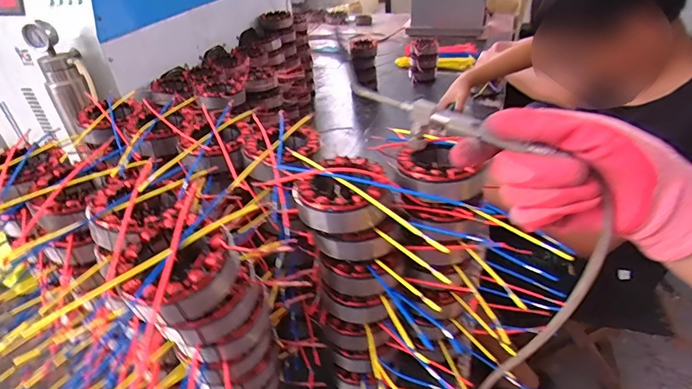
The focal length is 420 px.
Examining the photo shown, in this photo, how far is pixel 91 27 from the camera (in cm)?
69.1

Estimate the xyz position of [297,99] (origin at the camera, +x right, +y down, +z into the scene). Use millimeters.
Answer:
(-129, -253, 1136)

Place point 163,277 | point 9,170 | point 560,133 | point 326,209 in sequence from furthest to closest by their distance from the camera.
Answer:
point 9,170 > point 326,209 > point 163,277 > point 560,133

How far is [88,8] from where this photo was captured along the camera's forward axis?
0.68 meters

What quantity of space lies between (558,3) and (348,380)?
619mm

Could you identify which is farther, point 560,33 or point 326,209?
point 560,33

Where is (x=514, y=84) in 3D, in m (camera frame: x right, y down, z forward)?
(0.430, -0.279, 1.081)

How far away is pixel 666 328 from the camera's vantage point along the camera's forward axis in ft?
2.65

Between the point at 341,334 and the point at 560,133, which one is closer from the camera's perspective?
the point at 560,133

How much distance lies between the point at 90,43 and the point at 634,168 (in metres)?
0.78

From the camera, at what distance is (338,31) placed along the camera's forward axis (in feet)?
5.91

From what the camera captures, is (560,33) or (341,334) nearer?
(341,334)

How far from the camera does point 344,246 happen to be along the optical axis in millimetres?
385

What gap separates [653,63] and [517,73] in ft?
1.36

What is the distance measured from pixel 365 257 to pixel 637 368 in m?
1.04

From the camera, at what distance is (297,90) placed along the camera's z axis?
3.700 ft

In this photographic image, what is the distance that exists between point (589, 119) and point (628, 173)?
39 mm

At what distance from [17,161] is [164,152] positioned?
0.15m

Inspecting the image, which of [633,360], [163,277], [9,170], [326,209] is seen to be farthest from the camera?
[633,360]

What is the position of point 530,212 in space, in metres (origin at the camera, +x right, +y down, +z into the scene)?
(0.121, 0.011, 0.277)

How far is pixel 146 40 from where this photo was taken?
32.04 inches

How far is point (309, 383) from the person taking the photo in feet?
1.55

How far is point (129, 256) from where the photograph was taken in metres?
0.33
